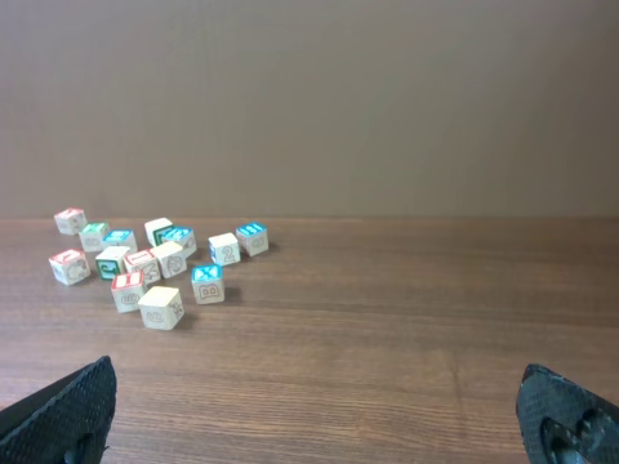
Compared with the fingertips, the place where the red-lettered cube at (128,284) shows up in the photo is higher.
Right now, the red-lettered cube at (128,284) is 16 in from the gripper tips.
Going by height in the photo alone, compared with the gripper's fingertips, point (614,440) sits lower.
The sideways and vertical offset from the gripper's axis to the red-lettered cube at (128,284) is 8 in left and 6 in down.
